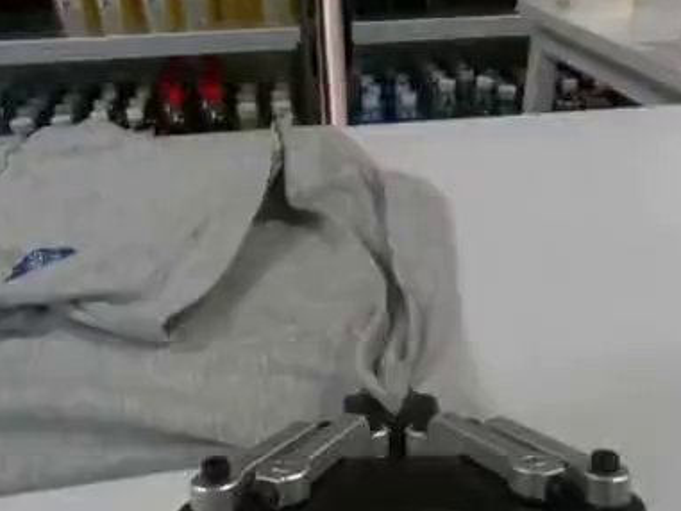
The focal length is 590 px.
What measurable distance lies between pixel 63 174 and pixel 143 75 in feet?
3.449

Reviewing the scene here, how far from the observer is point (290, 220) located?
0.338m

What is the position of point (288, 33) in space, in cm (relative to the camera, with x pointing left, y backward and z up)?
(9.5, -112.8, 41.4)

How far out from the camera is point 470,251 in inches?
12.61

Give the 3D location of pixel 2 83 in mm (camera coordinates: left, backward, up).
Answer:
(724, -1325, 369)

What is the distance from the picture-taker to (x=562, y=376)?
23.7 cm

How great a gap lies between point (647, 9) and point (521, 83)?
1.295 feet

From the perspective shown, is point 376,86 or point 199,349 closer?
point 199,349

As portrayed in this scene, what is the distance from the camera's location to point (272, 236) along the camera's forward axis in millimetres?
323

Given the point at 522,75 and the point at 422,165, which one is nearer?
the point at 422,165

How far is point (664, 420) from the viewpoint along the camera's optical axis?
0.214m

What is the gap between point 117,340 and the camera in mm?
254

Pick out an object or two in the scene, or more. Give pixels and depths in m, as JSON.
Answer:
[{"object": "T-shirt", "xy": [67, 327], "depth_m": 0.259}]

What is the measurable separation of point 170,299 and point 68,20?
1024 mm

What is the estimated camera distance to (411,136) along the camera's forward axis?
1.505 feet

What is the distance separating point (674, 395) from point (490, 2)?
1111 mm

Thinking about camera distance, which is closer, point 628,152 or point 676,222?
point 676,222

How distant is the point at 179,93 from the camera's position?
1.195 meters
